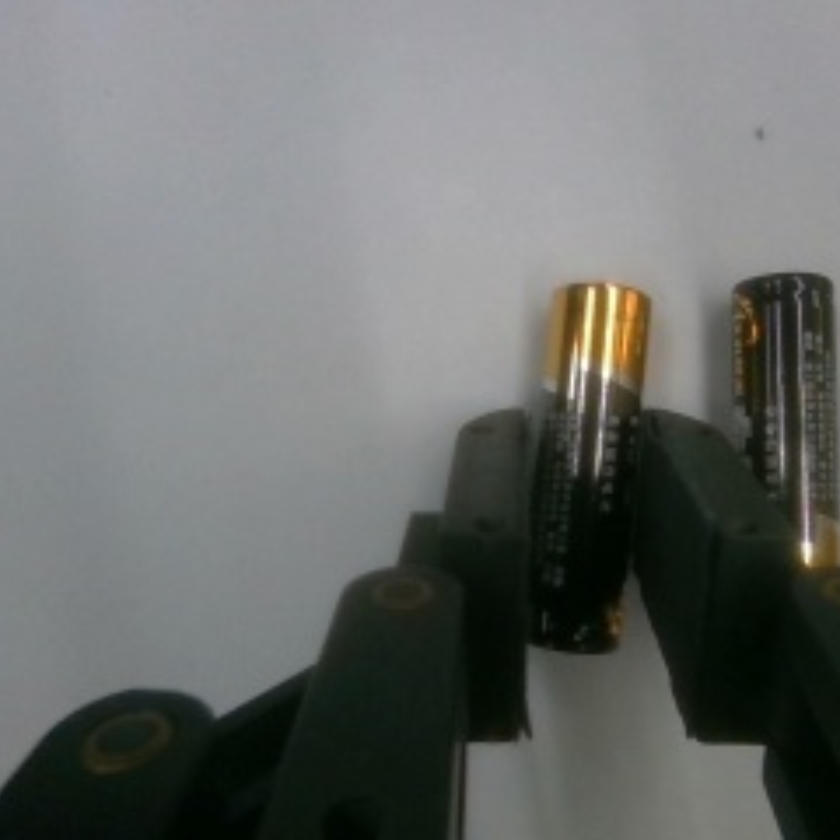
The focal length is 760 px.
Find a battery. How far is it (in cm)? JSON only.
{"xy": [589, 407], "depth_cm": 8.8}
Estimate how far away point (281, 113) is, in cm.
11.4
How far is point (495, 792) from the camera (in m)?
0.107
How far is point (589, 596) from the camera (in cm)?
8.7
